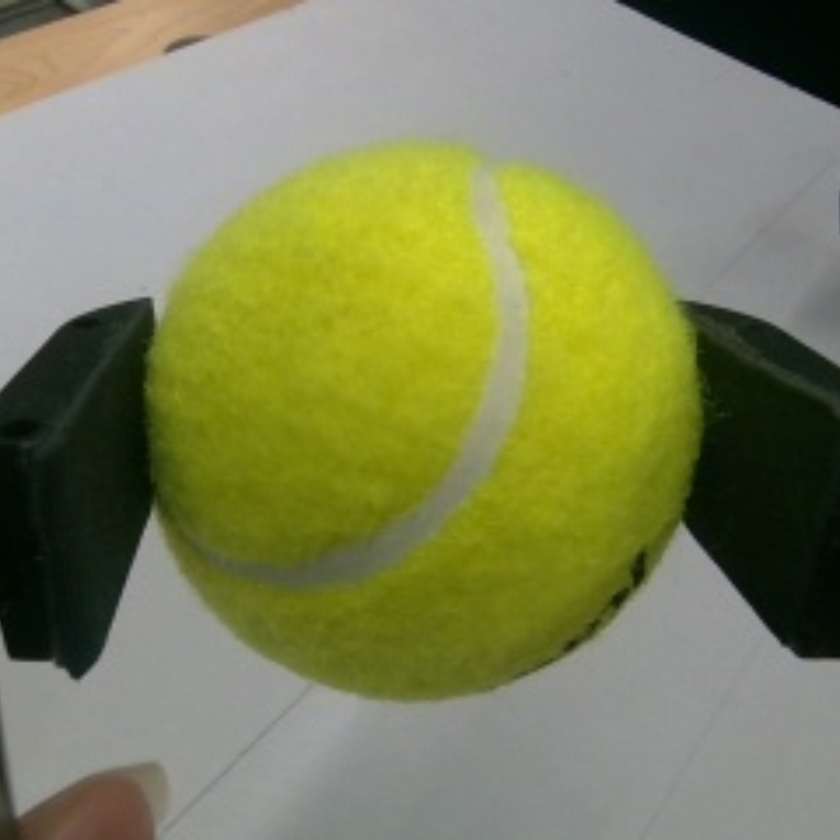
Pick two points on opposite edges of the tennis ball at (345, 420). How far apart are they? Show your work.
Physical span ~ 6.5 cm
Edges: (152, 420), (698, 420)
Apparent span = 698 - 152 = 546 px
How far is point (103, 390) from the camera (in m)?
0.09
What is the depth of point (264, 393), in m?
0.08
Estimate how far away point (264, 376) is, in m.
0.08
